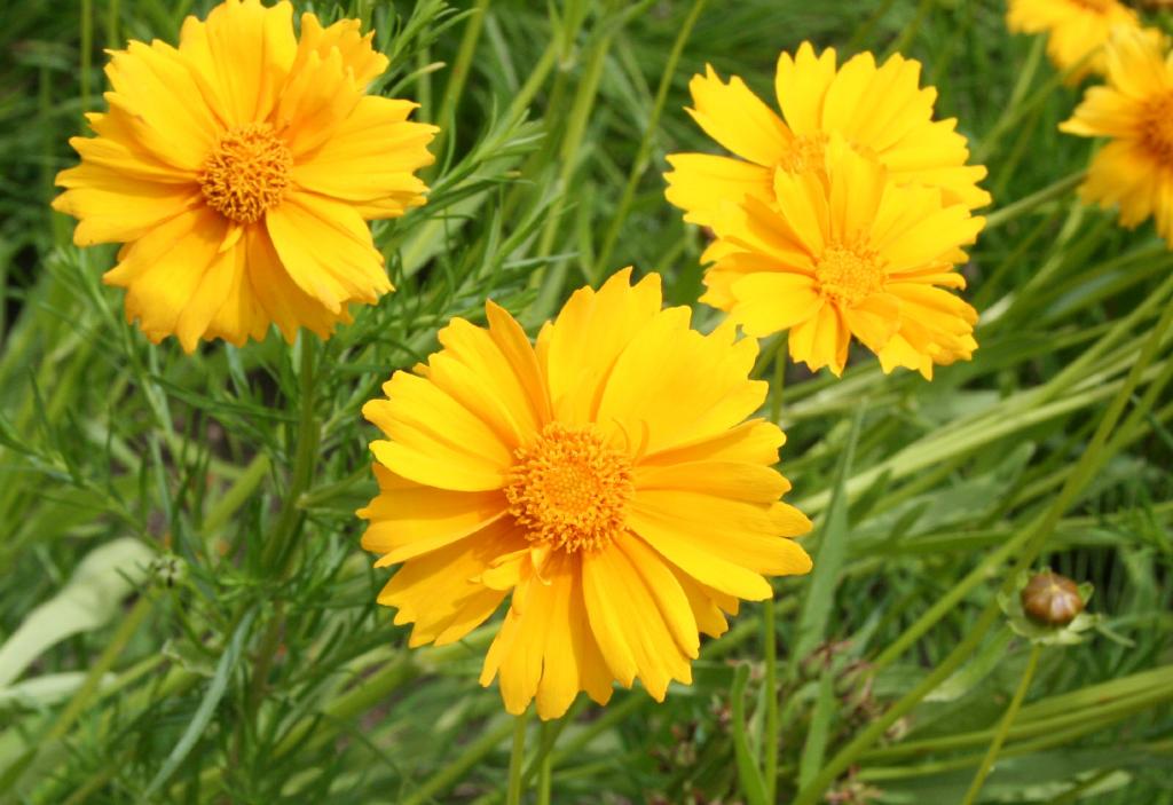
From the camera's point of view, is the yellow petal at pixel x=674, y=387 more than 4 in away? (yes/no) Yes.
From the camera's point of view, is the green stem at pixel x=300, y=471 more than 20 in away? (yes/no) No.
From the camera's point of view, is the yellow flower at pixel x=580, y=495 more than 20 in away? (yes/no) No.
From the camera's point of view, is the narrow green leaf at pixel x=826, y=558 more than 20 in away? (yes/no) No.
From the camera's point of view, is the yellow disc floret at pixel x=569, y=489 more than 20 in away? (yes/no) No.
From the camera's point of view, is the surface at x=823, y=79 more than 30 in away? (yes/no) No.
